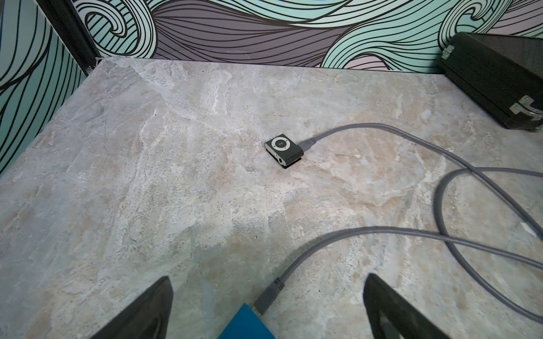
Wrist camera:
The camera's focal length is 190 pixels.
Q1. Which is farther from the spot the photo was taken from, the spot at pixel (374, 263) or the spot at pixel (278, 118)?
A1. spot at pixel (278, 118)

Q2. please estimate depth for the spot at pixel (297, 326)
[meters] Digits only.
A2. 0.144

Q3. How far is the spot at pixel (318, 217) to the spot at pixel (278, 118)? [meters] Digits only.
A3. 0.148

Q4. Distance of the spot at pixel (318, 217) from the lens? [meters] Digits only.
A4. 0.196

